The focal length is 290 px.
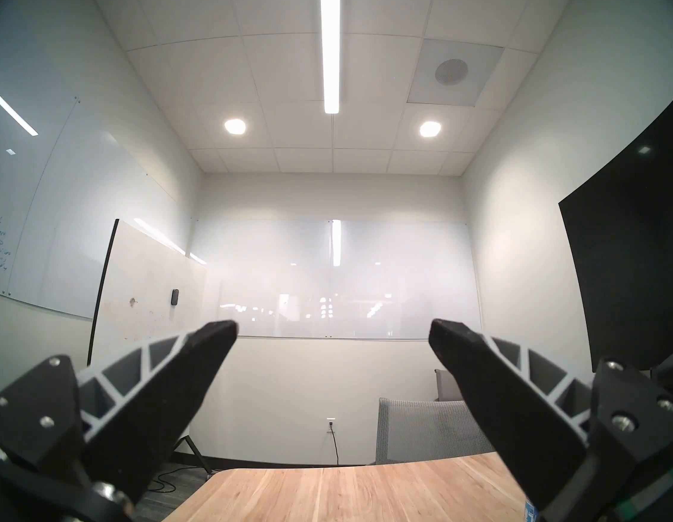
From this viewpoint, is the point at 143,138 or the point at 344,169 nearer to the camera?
the point at 143,138

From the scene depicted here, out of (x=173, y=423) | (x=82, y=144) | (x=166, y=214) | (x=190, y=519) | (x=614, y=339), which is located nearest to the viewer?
(x=173, y=423)

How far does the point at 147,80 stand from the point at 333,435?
11.220 ft

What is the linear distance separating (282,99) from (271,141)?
56.2 centimetres

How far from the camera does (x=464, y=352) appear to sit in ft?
0.29

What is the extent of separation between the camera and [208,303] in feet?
9.48

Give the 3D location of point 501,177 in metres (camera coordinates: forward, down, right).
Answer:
(2.434, -0.734, 1.460)

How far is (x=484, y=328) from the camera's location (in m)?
2.76

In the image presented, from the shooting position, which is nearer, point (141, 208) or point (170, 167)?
point (141, 208)

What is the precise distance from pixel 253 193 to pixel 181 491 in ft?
9.46

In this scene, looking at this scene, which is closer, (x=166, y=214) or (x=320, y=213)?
(x=166, y=214)

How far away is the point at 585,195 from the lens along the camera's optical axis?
133.5 centimetres

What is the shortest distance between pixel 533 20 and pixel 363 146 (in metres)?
1.77

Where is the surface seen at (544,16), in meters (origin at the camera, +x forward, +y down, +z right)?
(1.421, -1.560, 1.349)

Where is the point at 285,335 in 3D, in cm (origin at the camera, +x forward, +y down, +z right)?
(280.3, 72.4, -49.0)

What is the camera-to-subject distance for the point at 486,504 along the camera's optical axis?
0.58m

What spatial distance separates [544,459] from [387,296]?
2.91 meters

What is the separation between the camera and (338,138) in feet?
9.08

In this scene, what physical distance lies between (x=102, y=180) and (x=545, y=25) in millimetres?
3167

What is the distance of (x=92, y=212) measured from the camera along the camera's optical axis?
1.69 metres

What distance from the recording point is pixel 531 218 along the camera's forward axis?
2.03 metres

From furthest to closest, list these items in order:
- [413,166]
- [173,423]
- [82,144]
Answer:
[413,166] > [82,144] > [173,423]

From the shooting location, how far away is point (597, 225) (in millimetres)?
1268
